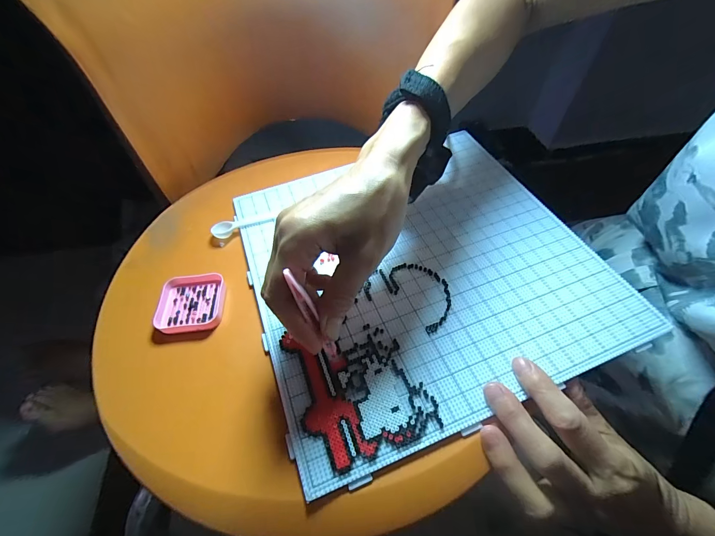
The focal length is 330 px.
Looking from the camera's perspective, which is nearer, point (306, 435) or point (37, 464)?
point (306, 435)

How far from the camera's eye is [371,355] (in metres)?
0.236

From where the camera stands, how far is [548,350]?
9.23 inches

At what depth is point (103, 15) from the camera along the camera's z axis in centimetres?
24.9

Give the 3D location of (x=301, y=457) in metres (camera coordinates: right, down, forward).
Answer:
(-0.035, 0.116, 0.202)

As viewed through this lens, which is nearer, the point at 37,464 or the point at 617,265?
the point at 617,265

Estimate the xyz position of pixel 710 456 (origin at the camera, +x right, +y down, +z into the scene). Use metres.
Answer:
(0.314, 0.168, 0.292)

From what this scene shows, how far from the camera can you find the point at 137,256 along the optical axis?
301 millimetres

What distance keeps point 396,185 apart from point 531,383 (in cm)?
15.2

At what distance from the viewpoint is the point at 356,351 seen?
239mm

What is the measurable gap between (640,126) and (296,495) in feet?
3.790

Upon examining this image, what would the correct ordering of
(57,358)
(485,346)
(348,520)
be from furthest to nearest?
(57,358)
(485,346)
(348,520)

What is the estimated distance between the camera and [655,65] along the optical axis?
76.1 centimetres

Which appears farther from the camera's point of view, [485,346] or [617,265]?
[617,265]

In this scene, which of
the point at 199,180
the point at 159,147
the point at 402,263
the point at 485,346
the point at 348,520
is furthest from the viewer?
the point at 199,180

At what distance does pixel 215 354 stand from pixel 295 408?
8.0 cm

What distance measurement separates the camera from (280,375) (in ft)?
0.770

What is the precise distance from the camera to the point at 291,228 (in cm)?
18.5

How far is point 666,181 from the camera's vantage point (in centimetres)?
26.4

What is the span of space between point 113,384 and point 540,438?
28.7cm

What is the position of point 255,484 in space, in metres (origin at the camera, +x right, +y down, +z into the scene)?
(-0.061, 0.129, 0.196)

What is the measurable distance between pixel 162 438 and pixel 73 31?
29.6 cm

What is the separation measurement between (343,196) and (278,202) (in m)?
0.163
